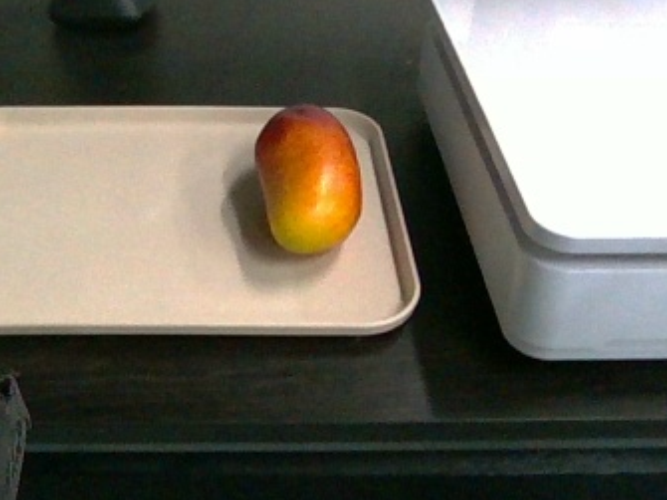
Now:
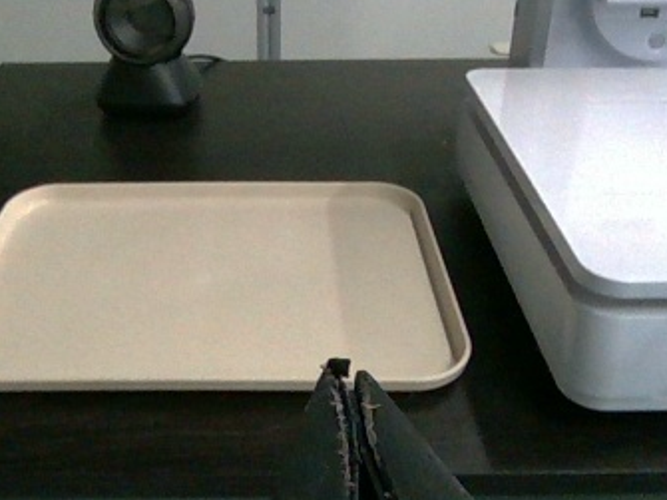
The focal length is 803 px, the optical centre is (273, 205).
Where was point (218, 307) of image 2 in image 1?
[166, 243]
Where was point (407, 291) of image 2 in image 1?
[360, 227]
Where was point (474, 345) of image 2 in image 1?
[424, 288]
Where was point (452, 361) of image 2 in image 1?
[401, 304]
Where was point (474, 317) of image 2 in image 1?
[426, 257]
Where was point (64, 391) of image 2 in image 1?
[7, 333]
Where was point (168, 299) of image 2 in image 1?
[116, 234]
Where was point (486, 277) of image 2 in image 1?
[442, 213]
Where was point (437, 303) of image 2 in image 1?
[389, 241]
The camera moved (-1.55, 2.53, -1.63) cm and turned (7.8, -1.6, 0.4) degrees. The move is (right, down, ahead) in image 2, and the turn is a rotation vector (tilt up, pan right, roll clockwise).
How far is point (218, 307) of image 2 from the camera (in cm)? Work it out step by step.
Same point in image 1: (166, 243)
Lens distortion: small
Without the rotation = (166, 243) rotated by (-7.8, 1.6, -0.4) degrees = (188, 354)
Parallax in y = 354 - 307 = 47 px
Pixels from centre = 354 - 205 = 149 px
Depth = (focal length × move down - pixels from centre × move ahead) / parallax = (803 × 2.53 - 149 × (-1.63)) / 47 = (2031.59 - (-242.87)) / 47 = 2274.46 / 47 = 48.4 cm
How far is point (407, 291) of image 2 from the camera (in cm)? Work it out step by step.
Same point in image 1: (360, 227)
Lens distortion: small
Without the rotation = (360, 227) rotated by (-7.8, 1.6, -0.4) degrees = (385, 337)
Parallax in y = 337 - 291 = 46 px
Pixels from centre = 337 - 205 = 132 px
Depth = (focal length × move down - pixels from centre × move ahead) / parallax = (803 × 2.53 - 132 × (-1.63)) / 46 = (2031.59 - (-215.16)) / 46 = 2246.75 / 46 = 48.8 cm
